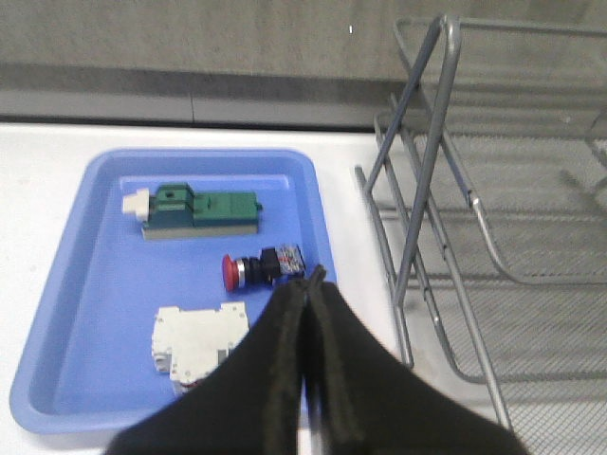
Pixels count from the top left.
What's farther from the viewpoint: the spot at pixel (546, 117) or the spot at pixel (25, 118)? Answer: spot at pixel (25, 118)
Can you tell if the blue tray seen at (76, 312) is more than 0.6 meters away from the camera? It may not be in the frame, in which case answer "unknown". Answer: no
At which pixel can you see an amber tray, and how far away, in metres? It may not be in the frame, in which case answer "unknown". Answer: unknown
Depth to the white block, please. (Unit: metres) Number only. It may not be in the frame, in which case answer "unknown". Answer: 0.381
